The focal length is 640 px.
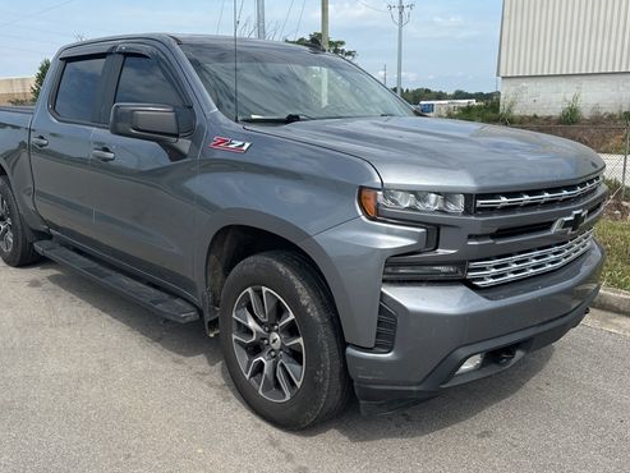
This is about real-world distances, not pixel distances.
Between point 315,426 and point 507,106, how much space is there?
2821cm

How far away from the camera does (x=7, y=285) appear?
569 centimetres

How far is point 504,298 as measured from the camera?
2764mm

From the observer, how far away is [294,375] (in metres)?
3.07

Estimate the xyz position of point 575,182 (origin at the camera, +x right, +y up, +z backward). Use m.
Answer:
(1.23, 0.25, -3.06)

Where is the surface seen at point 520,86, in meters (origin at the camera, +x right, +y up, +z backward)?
(9.07, 6.61, -28.79)

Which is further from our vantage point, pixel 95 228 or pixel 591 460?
pixel 95 228

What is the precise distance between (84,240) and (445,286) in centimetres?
308

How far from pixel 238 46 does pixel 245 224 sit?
1.59m

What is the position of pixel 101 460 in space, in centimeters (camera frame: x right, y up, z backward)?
(-99, -104, -295)

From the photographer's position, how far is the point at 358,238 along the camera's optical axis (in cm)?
265

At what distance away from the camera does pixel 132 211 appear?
4.00m

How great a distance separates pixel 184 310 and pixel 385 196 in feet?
5.35

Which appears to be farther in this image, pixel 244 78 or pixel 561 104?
pixel 561 104

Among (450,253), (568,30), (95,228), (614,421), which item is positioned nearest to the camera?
(450,253)

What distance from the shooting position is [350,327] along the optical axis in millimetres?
2734

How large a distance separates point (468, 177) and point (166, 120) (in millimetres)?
1615

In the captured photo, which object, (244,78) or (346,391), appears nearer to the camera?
(346,391)

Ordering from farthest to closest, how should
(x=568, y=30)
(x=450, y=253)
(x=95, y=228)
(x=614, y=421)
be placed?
(x=568, y=30), (x=95, y=228), (x=614, y=421), (x=450, y=253)

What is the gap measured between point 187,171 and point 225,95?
49cm

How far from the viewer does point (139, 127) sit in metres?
3.37

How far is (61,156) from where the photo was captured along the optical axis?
474 cm

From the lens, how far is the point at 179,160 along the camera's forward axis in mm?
3568
